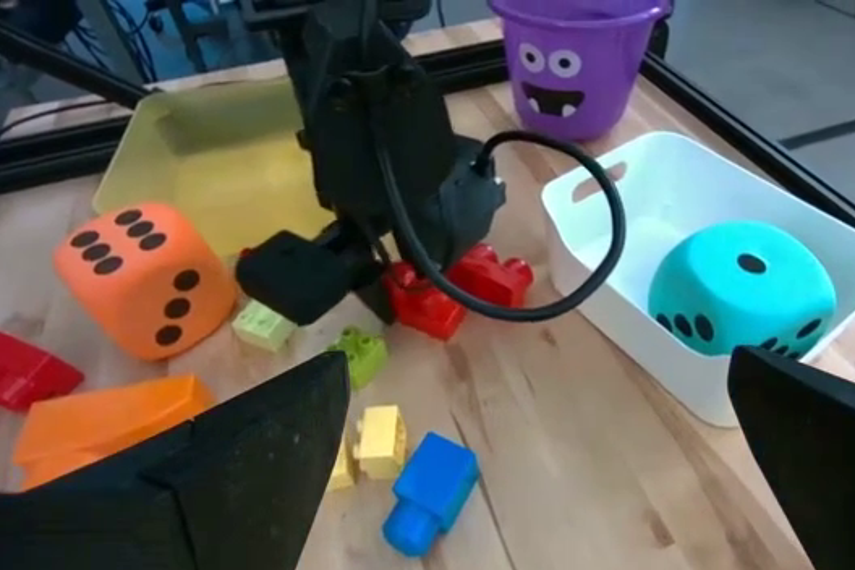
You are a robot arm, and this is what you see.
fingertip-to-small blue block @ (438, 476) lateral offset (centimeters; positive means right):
-4.6
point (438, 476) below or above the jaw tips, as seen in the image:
below
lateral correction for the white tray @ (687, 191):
right
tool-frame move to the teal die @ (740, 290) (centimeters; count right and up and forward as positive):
[12.1, -4.9, 17.8]
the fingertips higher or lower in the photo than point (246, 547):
higher
